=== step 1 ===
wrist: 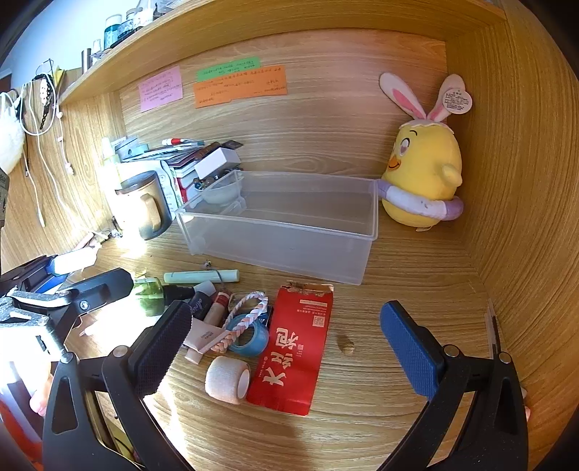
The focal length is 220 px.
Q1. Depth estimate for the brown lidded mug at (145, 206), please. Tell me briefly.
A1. About 13.3 inches from the camera.

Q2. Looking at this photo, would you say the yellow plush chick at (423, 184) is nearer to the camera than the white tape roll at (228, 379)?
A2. no

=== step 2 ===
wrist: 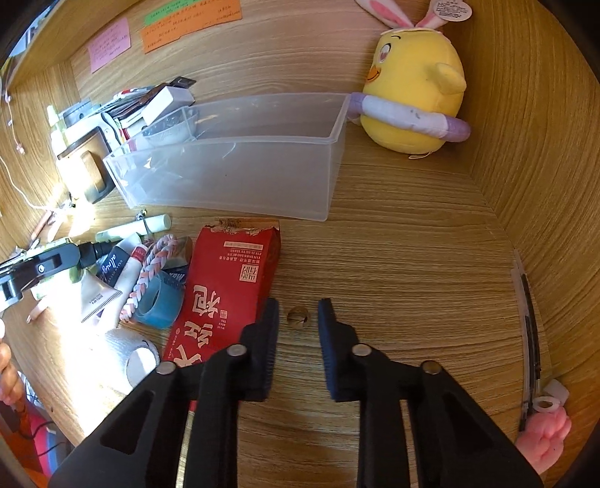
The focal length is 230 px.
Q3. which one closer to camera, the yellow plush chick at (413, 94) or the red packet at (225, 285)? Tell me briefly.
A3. The red packet, it seems.

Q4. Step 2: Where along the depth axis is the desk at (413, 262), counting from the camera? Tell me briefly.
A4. Roughly 6.0 inches from the viewpoint.

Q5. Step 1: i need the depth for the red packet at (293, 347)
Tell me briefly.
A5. Roughly 7.4 inches from the viewpoint.

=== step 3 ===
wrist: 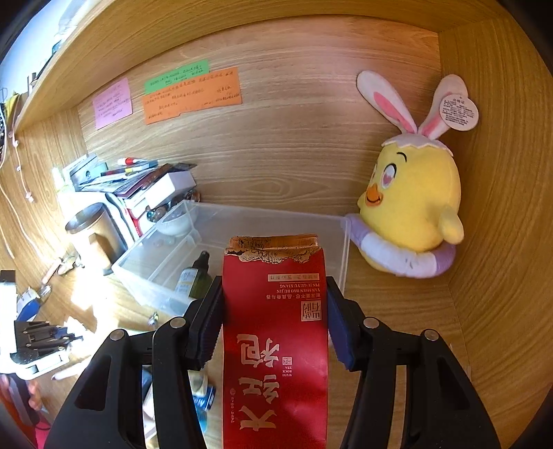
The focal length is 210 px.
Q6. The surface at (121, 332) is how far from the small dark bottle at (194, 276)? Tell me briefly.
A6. Roughly 6.9 inches.

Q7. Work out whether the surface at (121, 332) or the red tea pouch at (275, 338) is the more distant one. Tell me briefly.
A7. It would be the red tea pouch at (275, 338).

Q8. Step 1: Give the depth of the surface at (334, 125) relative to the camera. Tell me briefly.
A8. Roughly 15.1 inches from the viewpoint.

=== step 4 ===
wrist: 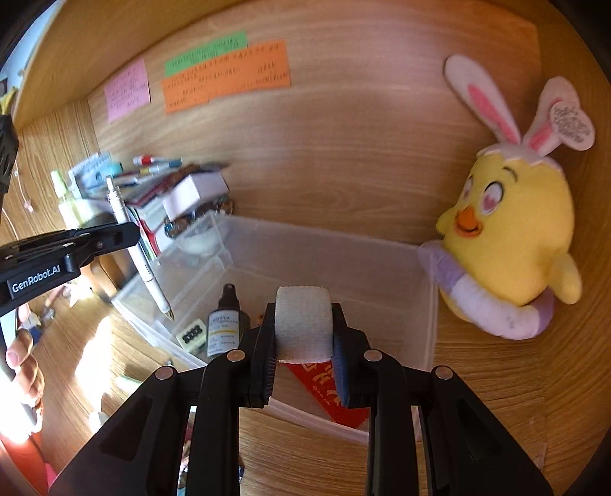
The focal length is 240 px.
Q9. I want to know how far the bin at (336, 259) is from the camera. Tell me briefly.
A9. That's 9.4 inches.

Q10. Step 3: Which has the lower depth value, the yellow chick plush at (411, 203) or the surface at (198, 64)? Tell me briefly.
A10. The yellow chick plush at (411, 203) sits closer.

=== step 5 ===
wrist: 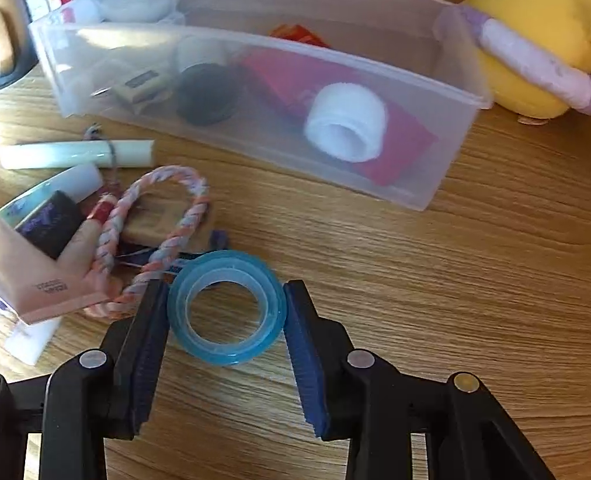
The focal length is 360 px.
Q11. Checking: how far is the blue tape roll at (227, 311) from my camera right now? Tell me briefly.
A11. About 5.7 inches from the camera.

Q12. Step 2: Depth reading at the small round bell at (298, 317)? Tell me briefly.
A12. I'd estimate 5.4 inches.

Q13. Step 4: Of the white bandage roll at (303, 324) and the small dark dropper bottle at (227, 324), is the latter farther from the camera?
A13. yes

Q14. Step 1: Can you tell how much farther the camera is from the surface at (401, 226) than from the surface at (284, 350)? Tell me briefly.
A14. Just about 6.1 inches.

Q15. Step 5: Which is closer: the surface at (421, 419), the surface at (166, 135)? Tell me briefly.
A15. Looks like the surface at (421, 419).

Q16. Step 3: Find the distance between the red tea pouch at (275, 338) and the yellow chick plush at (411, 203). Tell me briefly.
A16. roughly 7.3 inches

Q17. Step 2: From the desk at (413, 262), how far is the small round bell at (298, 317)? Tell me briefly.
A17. They're about 3.6 inches apart.

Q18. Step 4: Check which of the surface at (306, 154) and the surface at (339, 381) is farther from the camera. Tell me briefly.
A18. The surface at (306, 154) is further.

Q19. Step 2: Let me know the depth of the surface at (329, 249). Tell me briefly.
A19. 6.7 inches.

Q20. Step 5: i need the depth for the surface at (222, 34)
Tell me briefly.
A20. It's about 5.4 inches away.

